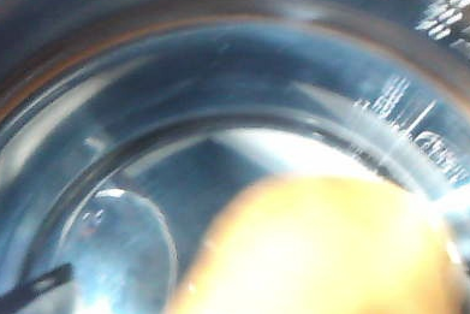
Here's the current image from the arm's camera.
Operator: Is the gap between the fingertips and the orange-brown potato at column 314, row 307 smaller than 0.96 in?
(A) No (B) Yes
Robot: (A) No
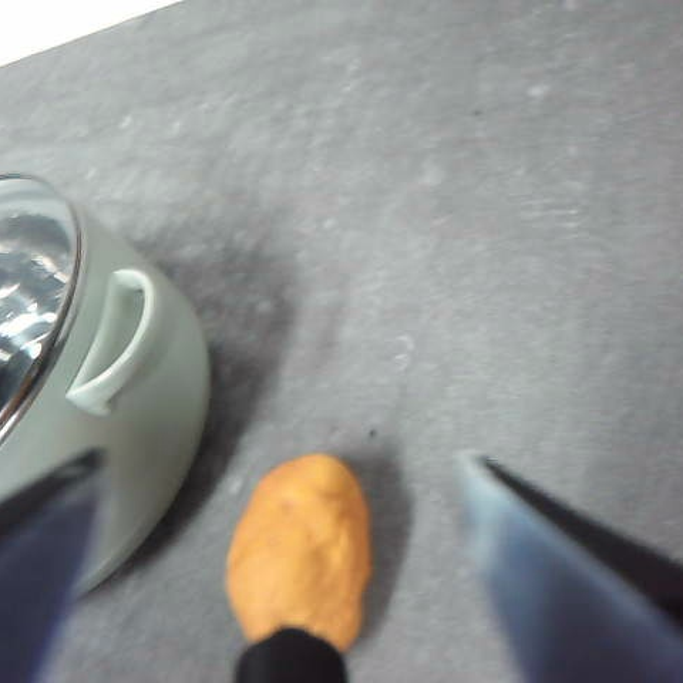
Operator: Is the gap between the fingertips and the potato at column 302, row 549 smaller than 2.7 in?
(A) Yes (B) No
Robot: (B) No
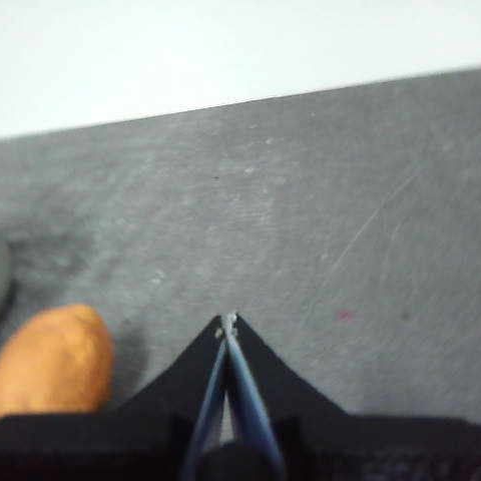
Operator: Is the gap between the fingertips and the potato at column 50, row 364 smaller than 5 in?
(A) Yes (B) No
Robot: (B) No
